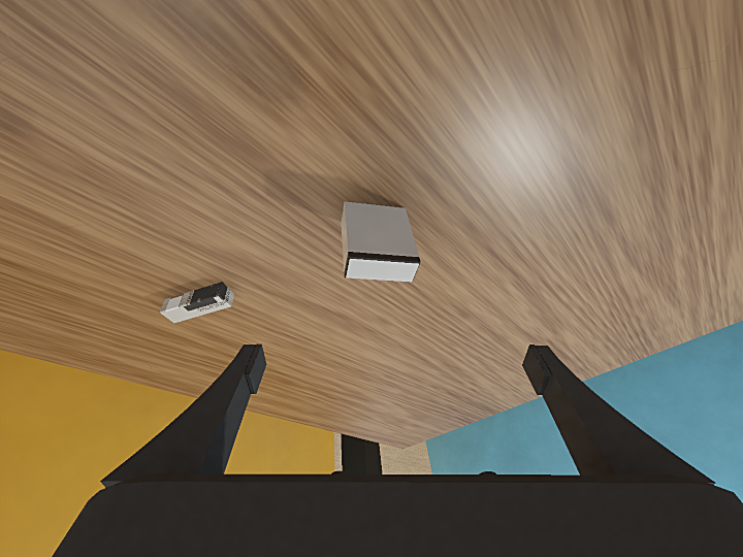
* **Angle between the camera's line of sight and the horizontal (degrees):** 43
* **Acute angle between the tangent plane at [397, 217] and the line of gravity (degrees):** 0
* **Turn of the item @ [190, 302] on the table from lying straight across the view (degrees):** 17
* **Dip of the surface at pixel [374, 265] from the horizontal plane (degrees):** 1
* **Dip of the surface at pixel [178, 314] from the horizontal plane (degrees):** 1
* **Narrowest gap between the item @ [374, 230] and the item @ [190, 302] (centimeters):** 10
